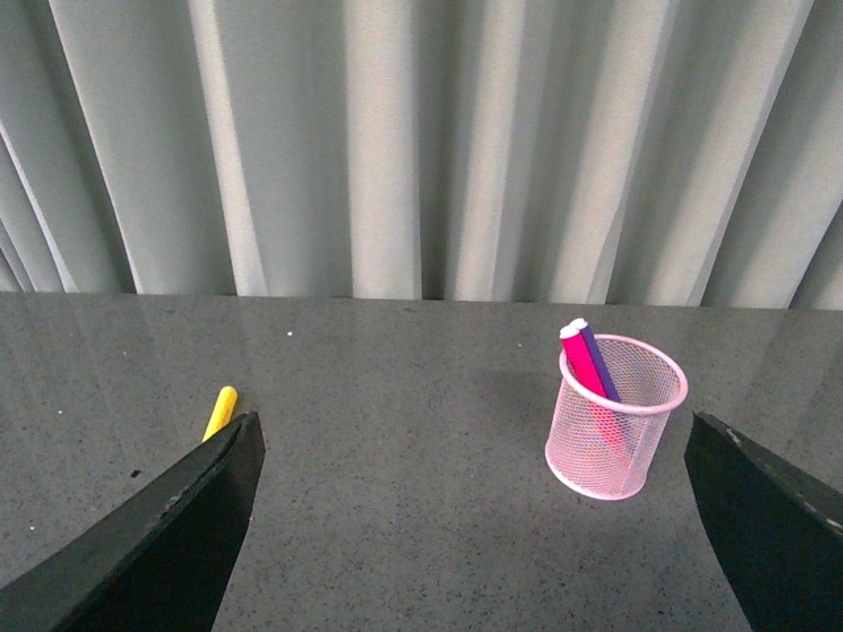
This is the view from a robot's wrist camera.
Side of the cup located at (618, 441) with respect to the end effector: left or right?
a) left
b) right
b) right
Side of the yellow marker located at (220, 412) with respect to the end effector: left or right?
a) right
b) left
b) left
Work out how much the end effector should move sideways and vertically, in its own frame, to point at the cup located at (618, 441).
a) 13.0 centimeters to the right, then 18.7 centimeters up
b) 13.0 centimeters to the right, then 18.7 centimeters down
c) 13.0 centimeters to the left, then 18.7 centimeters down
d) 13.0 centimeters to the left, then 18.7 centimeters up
b) 13.0 centimeters to the right, then 18.7 centimeters down
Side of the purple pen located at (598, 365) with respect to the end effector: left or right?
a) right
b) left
a) right
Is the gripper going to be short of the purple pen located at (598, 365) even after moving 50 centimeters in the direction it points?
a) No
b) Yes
a) No
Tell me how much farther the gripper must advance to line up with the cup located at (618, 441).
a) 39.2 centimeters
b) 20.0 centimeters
b) 20.0 centimeters
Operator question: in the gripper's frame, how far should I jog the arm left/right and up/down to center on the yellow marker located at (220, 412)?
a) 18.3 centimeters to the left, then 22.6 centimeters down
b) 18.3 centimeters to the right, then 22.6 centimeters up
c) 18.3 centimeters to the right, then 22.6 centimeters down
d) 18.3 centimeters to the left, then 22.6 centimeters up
a) 18.3 centimeters to the left, then 22.6 centimeters down
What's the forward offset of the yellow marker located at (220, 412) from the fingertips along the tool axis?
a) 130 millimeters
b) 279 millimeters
b) 279 millimeters
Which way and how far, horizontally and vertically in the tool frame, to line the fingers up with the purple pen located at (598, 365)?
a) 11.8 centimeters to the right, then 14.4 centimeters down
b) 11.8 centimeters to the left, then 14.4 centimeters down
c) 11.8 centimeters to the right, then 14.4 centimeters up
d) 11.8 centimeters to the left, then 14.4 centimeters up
a) 11.8 centimeters to the right, then 14.4 centimeters down
